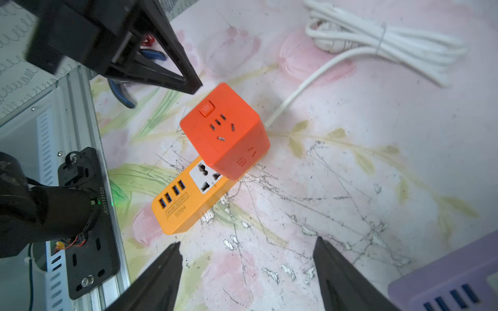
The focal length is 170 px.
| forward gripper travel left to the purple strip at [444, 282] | 0.02 m |
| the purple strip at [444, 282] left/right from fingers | 0.16 m right |
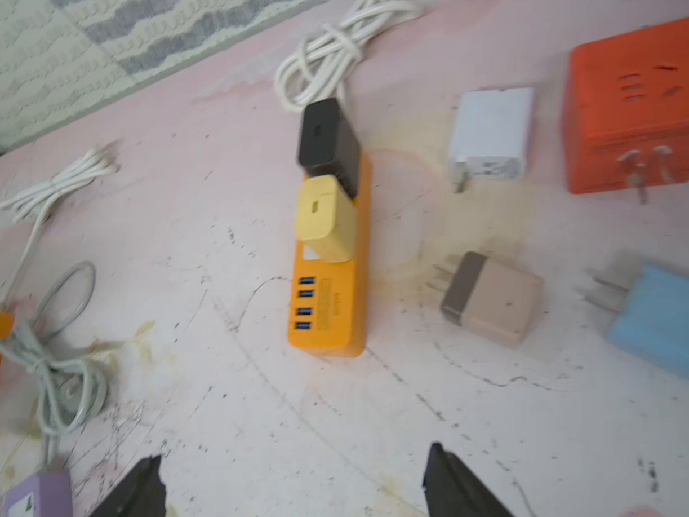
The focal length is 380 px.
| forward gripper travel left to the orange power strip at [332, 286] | 0.17 m |
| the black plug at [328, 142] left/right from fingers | 0.02 m right |
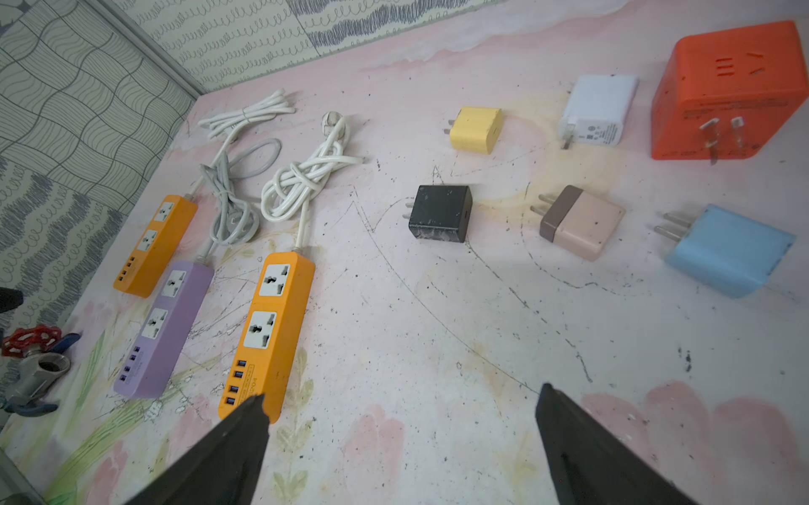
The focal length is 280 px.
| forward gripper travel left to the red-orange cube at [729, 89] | 0.15 m |
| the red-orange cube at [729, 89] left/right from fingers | 0.21 m right |
